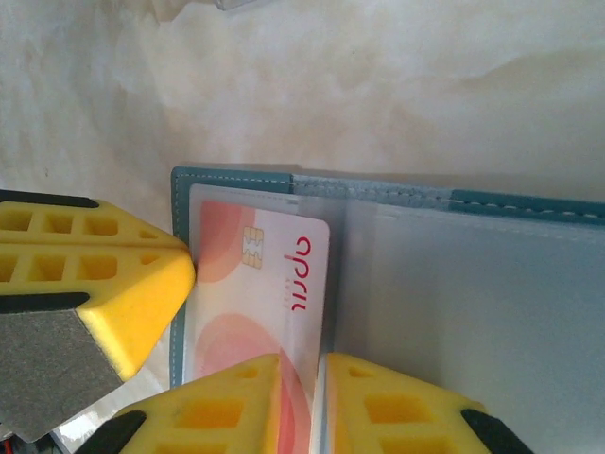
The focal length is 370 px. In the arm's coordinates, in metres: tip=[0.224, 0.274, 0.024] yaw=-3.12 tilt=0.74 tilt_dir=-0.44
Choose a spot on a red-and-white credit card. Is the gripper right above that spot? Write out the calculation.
Red-and-white credit card: pixel (255, 284)
Spot straight below the gripper: (311, 367)
Offset right in the picture ~ -0.021 m
Offset up in the picture ~ 0.018 m
Picture right, in the arm's axes = (cos(yaw), sin(yaw)) = (cos(-3.12), sin(-3.12)) = (-1.000, -0.022)
Picture up, in the arm's axes = (-sin(yaw), cos(yaw)) = (0.022, -1.000)
Move = offset right * picture right + offset up * picture up = -0.021 * (-1.000, -0.022) + 0.018 * (0.022, -1.000) = (0.021, -0.018) m
New position = tip + move = (0.224, 0.274) + (0.021, -0.018) = (0.245, 0.256) m
Distance to move = sqrt(0.021**2 + (-0.018)**2) = 0.028 m
Lined up (within 0.02 m)? 0.028 >= 0.02, so no
